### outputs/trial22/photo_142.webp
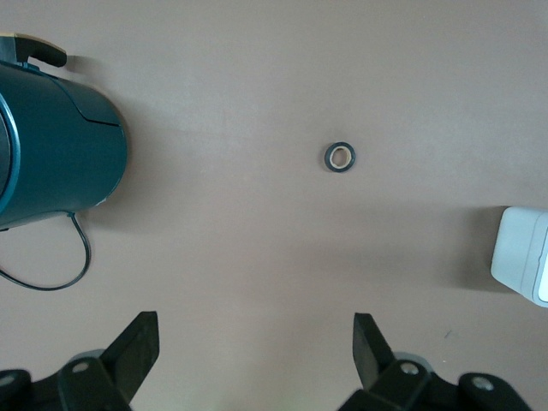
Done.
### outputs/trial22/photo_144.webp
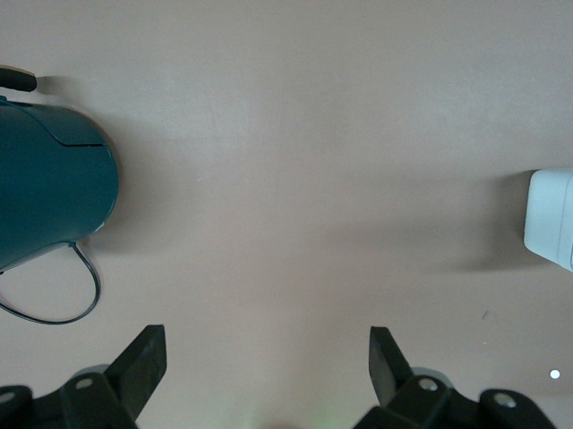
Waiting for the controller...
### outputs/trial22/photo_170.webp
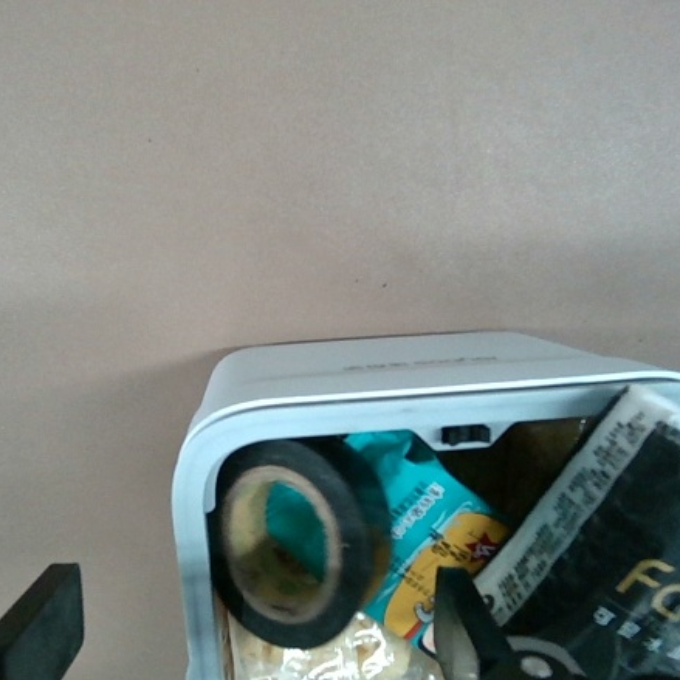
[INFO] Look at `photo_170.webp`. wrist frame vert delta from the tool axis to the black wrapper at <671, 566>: Up: 2.2 cm
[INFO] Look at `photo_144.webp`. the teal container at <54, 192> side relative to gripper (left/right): Left
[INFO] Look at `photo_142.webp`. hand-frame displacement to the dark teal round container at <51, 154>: Left: 26.3 cm / up: 10.7 cm / forward: 24.5 cm
